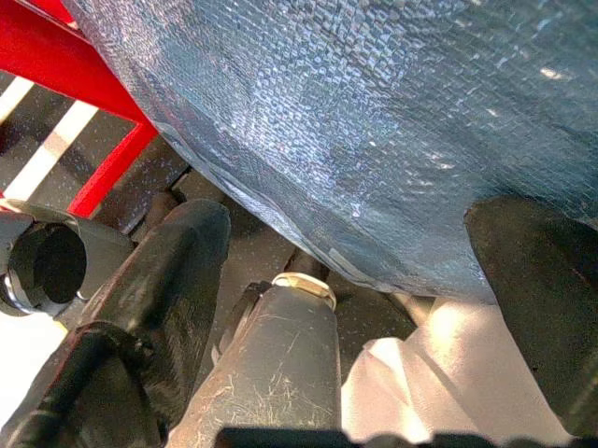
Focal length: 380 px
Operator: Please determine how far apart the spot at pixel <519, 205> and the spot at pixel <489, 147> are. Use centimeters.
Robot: ~1.6 centimeters
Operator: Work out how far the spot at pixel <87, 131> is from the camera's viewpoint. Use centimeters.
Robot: The spot at pixel <87, 131> sits about 80.2 centimeters away.
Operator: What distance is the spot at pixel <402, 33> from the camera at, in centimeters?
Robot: About 7.4 centimeters from the camera.
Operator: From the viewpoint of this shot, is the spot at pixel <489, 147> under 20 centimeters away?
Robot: yep
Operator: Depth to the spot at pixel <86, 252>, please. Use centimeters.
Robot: 39.9 centimeters or so.
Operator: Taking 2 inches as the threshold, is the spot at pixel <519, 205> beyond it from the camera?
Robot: yep
